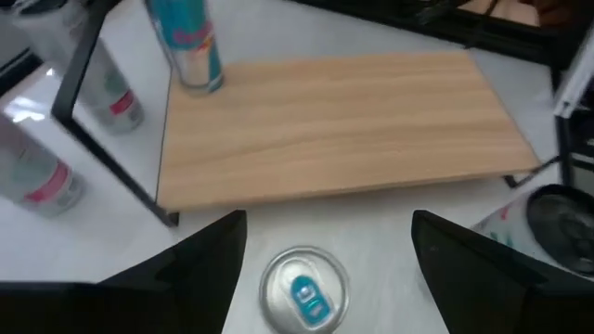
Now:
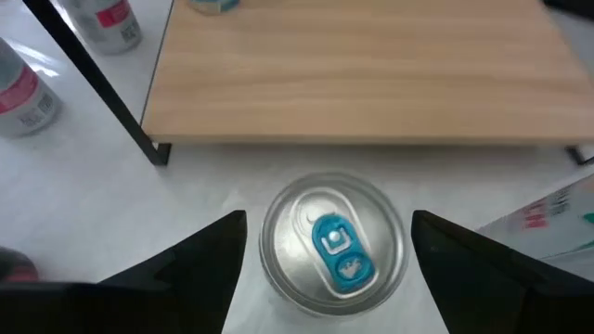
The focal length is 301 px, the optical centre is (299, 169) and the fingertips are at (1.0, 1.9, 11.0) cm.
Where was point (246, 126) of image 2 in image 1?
[241, 192]
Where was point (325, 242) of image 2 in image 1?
[299, 294]
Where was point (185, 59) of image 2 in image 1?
[185, 140]
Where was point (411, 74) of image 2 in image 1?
[370, 131]
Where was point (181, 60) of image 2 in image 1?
[183, 141]
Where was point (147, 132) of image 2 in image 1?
[161, 205]
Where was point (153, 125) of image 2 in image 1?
[166, 200]
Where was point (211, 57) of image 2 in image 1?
[206, 135]
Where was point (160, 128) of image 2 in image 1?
[172, 201]
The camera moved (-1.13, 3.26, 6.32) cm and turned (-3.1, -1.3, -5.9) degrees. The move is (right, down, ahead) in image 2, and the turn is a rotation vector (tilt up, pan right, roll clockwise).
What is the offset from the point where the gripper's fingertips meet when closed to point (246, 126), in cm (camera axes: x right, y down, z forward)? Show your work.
In image 1: (241, 192)
Lens distortion: small
Corrected for the turn = (241, 192) rotated by (3.1, 1.3, 5.9) degrees = (247, 170)
Parallax in y = 170 − 126 = 44 px
Pixels from centre = 170 − 169 = 1 px
Depth = (focal length × move down − pixels from centre × move ahead) / parallax = (301 × 3.26 − 1 × 6.32) / 44 = (981.26 − 6.32) / 44 = 974.94 / 44 = 22.2 cm
Right of the camera = (x − centre x) × depth / focal length = (246 − 299) × 22.2 / 301 = -3.9 cm
Down from the camera = (y − centre y) × depth / focal length = (126 − 169) × 22.2 / 301 = -3.2 cm
From the fingertips = (right, down, depth) − fingertips = (-3.9, -3.2, 22.2) − (1.0, 1.9, 11.0) = (-4.9, -5.1, 11.2) cm
Between the fingers? no
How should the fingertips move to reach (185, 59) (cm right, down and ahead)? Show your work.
In image 1: (185, 140)
Lens distortion: small
Corrected for the turn = (185, 140) rotated by (3.1, 1.3, 5.9) degrees = (196, 113)
Parallax in y = 113 − 59 = 54 px
Pixels from centre = 113 − 169 = -56 px
Depth = (focal length × move down − pixels from centre × move ahead) / parallax = (301 × 3.26 − (-56) × 6.32) / 54 = (981.26 − (-353.92)) / 54 = 1335.18 / 54 = 24.7 cm
Right of the camera = (x − centre x) × depth / focal length = (185 − 299) × 24.7 / 301 = -9.4 cm
Down from the camera = (y − centre y) × depth / focal length = (59 − 169) × 24.7 / 301 = -9.0 cm
From the fingertips = (right, down, depth) − fingertips = (-9.4, -9.0, 24.7) − (1.0, 1.9, 11.0) = (-10.4, -10.9, 13.7) cm
Between the fingers? no
